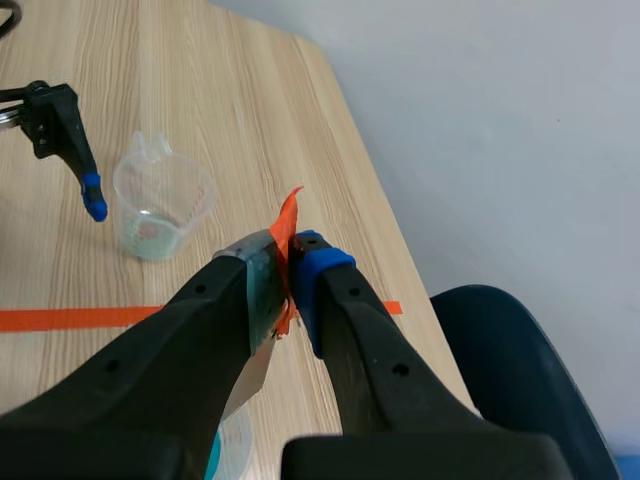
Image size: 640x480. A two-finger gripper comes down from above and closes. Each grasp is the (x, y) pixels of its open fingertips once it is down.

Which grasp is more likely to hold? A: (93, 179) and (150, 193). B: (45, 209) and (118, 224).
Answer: A

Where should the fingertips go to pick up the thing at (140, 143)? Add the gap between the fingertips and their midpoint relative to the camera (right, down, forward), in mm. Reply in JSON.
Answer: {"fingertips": [[81, 202], [150, 213]], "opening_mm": 59, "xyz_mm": [-198, -28, 370]}

